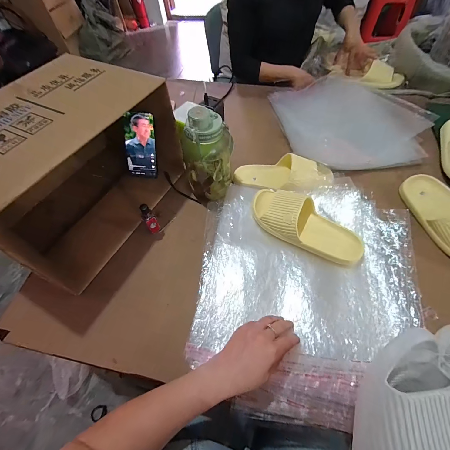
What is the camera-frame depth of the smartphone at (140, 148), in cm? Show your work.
Edge pixels: (138, 112), (142, 175)
Physical size parallel to the image plane ≈ 15.3 cm
Apparent size = √((142 − 138)² + (175 − 112)²) = 63 px
Focal length ≈ 240 px
Distance from the camera = focal length × physical size / apparent size = 240 × 15.3 / 63 = 58.3 cm
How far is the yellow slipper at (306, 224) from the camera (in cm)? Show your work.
Edge pixels: (253, 200), (364, 248)
Physical size parallel to the image plane ≈ 25.3 cm
Apparent size = √((364 − 253)² + (248 − 200)²) = 121 px
Distance from the camera = focal length × physical size / apparent size = 240 × 25.3 / 121 = 50.2 cm
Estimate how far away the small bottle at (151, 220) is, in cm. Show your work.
Edge pixels: (141, 204), (157, 232)
Physical size parallel to the image plane ≈ 7.2 cm
Apparent size = √((157 − 141)² + (232 − 204)²) = 32 px
Distance from the camera = focal length × physical size / apparent size = 240 × 7.2 / 32 = 54.0 cm
